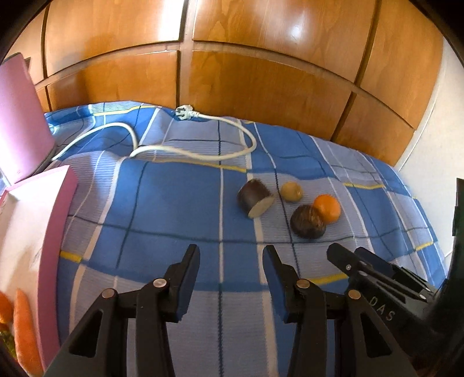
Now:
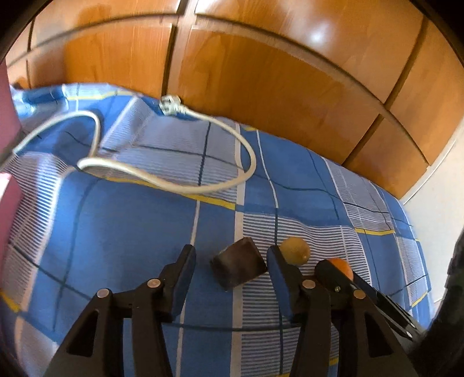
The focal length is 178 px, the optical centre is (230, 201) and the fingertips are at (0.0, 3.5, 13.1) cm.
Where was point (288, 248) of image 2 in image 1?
[286, 187]
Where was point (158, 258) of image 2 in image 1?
[200, 204]
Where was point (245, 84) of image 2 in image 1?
[240, 88]
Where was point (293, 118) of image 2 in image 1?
[281, 108]
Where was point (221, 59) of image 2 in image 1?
[218, 72]
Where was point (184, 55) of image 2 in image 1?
[190, 73]
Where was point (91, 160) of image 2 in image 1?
[141, 148]
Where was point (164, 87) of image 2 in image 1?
[177, 99]
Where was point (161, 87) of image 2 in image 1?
[175, 99]
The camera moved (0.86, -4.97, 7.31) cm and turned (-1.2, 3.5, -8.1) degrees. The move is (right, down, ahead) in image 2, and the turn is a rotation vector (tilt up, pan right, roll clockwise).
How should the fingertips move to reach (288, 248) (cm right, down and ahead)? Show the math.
Match in image 1: (286, 187)
Lens distortion: small
With the camera's turn undone = (286, 187) rotated by (1.2, -3.5, 8.1) degrees = (276, 191)
Parallax in y = 191 - 248 = -57 px
Pixels from centre = 191 - 201 = -10 px
Depth = (focal length * move down - pixels from centre * move ahead) / parallax = (178 * (-4.97) - (-10) * 7.31) / (-57) = (-884.66 - (-73.1)) / (-57) = -811.56 / (-57) = 14.2 cm
Right of the camera: about 4.9 cm
Down from the camera: about 4.0 cm
From the fingertips = (right, down, depth) - fingertips = (4.9, 4.0, 14.2) - (0.0, 3.5, 13.1) = (4.9, 0.5, 1.1) cm
Between the fingers? maybe
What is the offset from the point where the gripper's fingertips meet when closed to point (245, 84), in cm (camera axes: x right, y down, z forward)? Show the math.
Match in image 1: (240, 88)
Lens distortion: too large to triangulate
Depth: about 22.3 cm
Right of the camera: about 2.3 cm
Down from the camera: about -17.5 cm
From the fingertips = (right, down, depth) - fingertips = (2.3, -17.5, 22.3) - (0.0, 3.5, 13.1) = (2.3, -21.0, 9.2) cm
Between the fingers? no
